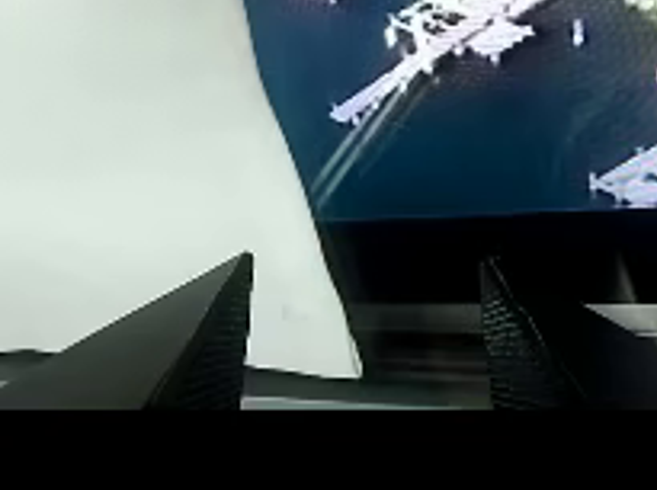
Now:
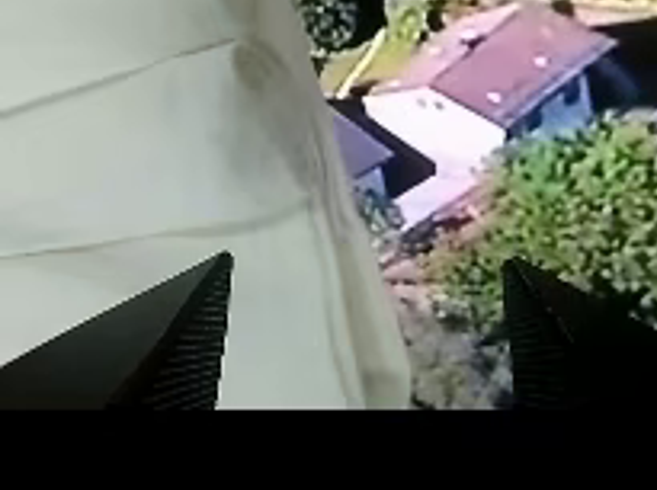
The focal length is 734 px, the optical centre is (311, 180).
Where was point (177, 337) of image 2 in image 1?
on the gripper
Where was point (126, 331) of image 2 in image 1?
on the gripper
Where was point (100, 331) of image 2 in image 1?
on the gripper
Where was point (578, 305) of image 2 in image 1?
on the gripper
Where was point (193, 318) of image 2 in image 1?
on the gripper
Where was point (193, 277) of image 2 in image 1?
on the gripper
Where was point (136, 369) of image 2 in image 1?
on the gripper
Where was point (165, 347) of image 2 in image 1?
on the gripper
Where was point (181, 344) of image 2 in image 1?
on the gripper
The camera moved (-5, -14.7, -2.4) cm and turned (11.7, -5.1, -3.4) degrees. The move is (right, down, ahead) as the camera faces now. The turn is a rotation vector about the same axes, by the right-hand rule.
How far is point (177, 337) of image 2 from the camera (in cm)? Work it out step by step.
Match in image 1: it moves with the camera, so can't triangulate
Depth by eye ≈ 13.7 cm
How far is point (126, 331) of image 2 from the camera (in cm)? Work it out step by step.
Match in image 1: it moves with the camera, so can't triangulate
Depth by eye ≈ 13.1 cm
